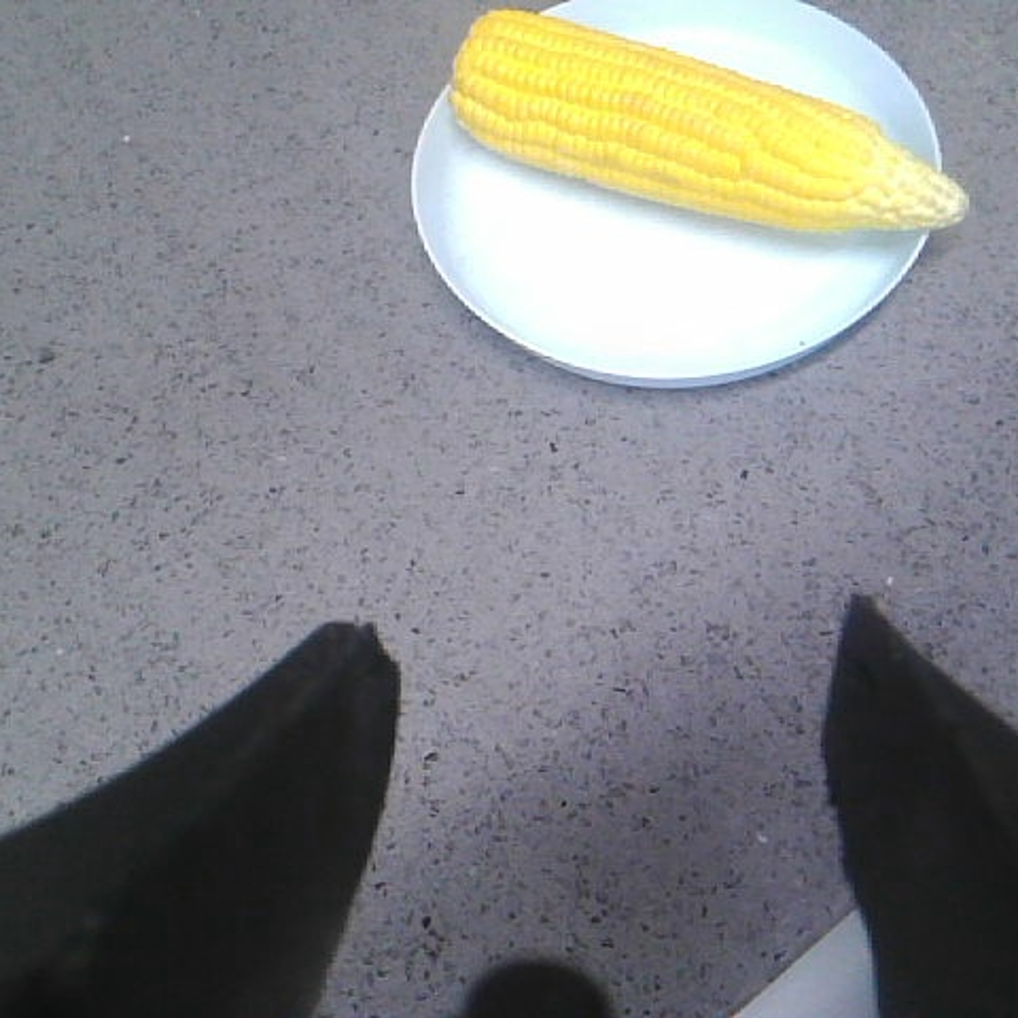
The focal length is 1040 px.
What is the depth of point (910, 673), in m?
0.102
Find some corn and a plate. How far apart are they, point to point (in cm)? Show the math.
Corn: pixel (647, 121), depth ≈ 34.1 cm
Plate: pixel (635, 291), depth ≈ 35.8 cm
Offset in the image plane ≈ 5.3 cm
Depth offset = 35.8 - 34.1 = 1.7 cm
Straight-line distance = √(offset in the image plane² + depth offset²) = √(5.3² + 1.7²) = 5.6 cm
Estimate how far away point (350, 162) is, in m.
0.402
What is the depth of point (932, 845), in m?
0.093
